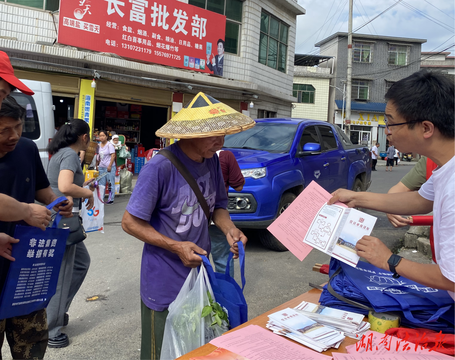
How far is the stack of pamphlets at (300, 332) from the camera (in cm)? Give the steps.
Opposite edges: (269, 315), (338, 346)
True size ≈ 33.9 cm
Size in pixels = √((338 - 269)² + (346 - 315)²) = 76 px
Focal length ≈ 390 px
Depth = focal length × true size / size in pixels = 390 × 33.9 / 76 = 174.0 cm
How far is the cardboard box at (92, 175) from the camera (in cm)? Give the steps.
Opposite edges: (84, 175), (99, 175)
True size ≈ 27.2 cm
Size in pixels = 99 - 84 = 15 px
Depth = focal length × true size / size in pixels = 390 × 27.2 / 15 = 707.2 cm
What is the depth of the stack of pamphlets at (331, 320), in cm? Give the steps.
Opposite edges: (292, 308), (369, 328)
True size ≈ 37.0 cm
Size in pixels = √((369 - 292)² + (328 - 308)²) = 80 px
Depth = focal length × true size / size in pixels = 390 × 37.0 / 80 = 180.4 cm
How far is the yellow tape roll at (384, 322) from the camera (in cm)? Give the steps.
Opposite edges: (368, 319), (399, 325)
True size ≈ 14.5 cm
Size in pixels = √((399 - 368)² + (325 - 319)²) = 32 px
Depth = focal length × true size / size in pixels = 390 × 14.5 / 32 = 176.7 cm
